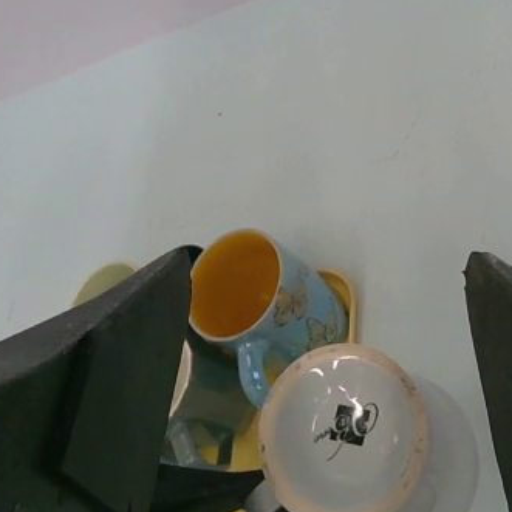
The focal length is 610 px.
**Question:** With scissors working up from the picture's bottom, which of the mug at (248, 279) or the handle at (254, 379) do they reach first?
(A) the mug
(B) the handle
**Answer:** B

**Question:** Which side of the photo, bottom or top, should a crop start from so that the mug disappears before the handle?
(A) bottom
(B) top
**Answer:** B

